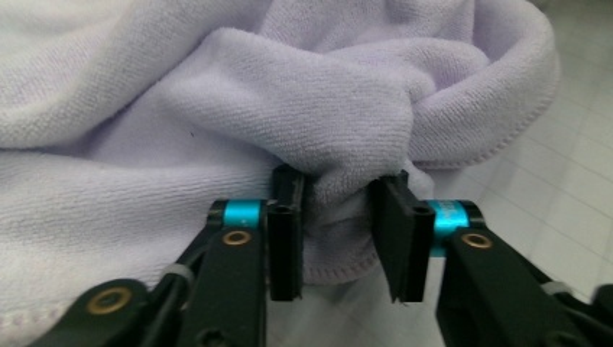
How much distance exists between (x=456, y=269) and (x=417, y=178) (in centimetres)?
4.2

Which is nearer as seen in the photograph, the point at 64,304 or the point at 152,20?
the point at 64,304

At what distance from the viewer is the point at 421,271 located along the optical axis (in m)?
0.073

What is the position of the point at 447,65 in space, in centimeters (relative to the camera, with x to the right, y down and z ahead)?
(5.6, -4.3, 12.4)

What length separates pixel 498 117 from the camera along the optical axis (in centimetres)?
11.4

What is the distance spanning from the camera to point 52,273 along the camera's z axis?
88 mm

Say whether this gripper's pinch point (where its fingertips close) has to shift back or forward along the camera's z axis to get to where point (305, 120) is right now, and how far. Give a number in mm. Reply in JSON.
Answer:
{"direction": "back", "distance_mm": 24}

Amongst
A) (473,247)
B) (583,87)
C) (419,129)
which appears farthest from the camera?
(583,87)

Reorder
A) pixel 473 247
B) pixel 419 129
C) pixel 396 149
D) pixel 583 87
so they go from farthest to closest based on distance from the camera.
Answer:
pixel 583 87
pixel 419 129
pixel 396 149
pixel 473 247

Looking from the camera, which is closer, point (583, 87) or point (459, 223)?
point (459, 223)

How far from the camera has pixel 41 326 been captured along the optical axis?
0.269 feet

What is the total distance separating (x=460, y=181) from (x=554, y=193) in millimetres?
49

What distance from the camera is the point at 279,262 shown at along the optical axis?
0.075 meters

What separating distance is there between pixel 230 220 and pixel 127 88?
0.225 feet

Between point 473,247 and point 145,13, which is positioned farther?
point 145,13

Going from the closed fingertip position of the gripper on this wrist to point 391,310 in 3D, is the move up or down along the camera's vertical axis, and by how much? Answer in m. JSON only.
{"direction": "down", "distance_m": 0.039}

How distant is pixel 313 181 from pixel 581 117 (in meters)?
0.153

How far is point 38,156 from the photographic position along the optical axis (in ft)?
0.347

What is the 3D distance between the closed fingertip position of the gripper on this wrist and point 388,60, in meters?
0.056

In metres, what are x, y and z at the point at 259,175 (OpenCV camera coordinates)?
(-0.015, 0.001, 0.102)

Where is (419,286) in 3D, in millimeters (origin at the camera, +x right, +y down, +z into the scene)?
(27, 27, 74)

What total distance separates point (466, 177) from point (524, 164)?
4.0cm

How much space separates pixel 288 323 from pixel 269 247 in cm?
4.3

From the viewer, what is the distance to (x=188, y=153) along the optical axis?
107 millimetres

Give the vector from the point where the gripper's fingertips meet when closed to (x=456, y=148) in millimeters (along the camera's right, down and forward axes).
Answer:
(45, -17, 0)

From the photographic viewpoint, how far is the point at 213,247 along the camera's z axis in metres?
0.068

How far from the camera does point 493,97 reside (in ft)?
0.359
